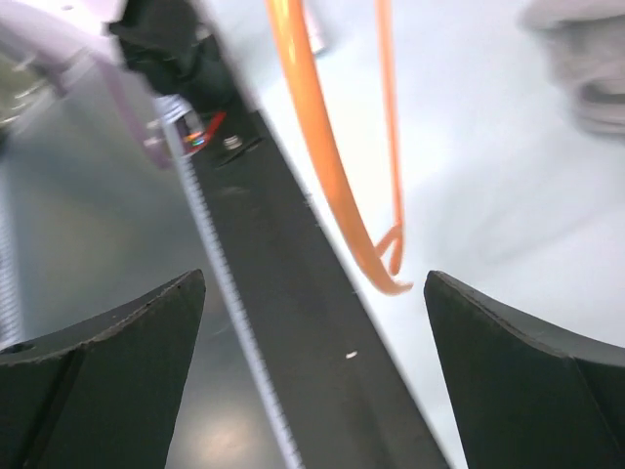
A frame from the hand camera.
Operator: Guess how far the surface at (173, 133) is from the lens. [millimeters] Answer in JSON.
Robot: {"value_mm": 519}
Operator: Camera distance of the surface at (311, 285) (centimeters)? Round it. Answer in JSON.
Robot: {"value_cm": 38}
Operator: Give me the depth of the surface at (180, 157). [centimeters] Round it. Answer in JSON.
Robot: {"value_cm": 50}
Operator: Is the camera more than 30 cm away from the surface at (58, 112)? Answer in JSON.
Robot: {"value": true}
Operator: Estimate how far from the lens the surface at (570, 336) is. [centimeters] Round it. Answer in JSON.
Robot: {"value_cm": 9}
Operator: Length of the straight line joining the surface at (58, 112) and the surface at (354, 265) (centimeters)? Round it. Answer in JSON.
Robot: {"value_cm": 63}
